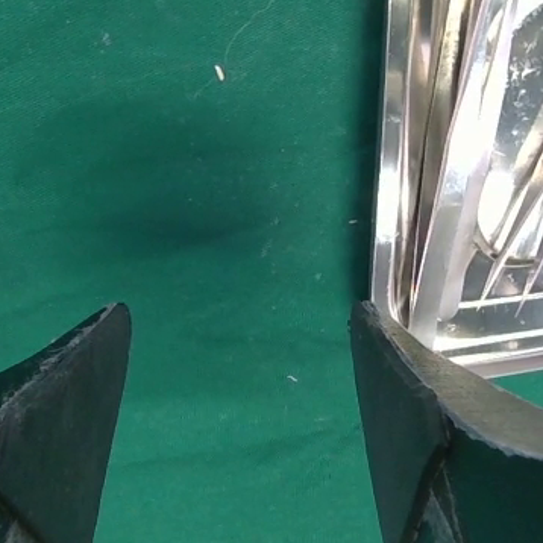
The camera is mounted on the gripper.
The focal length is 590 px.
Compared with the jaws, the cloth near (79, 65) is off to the left.
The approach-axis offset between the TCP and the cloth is forty-seven millimetres.
